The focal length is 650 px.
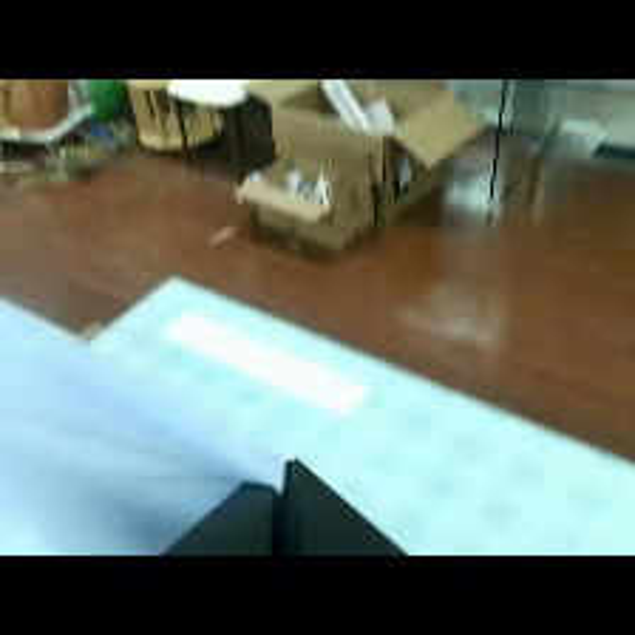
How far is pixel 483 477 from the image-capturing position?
659 mm

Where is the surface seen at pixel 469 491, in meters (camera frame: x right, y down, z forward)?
(0.193, 0.139, 0.649)

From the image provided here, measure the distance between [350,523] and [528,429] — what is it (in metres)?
0.608

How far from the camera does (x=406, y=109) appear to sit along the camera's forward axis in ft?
3.382

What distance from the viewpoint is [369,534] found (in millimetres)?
143

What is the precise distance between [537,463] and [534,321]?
8.69 inches

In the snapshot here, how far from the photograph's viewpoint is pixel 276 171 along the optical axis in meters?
1.038

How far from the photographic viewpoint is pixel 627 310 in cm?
81.4

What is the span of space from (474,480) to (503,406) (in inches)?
4.26

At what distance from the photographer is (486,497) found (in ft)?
2.111

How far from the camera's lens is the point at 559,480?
0.650 metres

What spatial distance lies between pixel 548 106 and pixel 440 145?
0.241m

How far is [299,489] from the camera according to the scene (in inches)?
6.66

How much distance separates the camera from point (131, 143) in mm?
1295

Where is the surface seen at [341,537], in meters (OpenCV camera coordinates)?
(0.014, 0.039, 0.139)

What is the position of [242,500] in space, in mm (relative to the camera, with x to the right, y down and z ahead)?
(-8, 37, 161)
